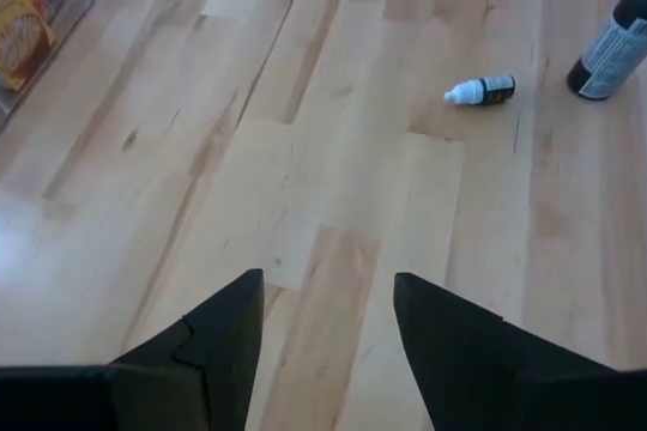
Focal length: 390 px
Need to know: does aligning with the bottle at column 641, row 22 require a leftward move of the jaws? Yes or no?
no
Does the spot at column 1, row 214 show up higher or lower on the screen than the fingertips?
higher
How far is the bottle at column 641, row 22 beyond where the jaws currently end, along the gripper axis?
16.8 cm
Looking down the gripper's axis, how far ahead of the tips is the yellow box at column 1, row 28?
26.3 cm
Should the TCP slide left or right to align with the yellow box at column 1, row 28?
left
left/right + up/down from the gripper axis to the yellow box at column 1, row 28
left: 25.9 cm / up: 9.7 cm
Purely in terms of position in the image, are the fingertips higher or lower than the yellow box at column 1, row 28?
lower
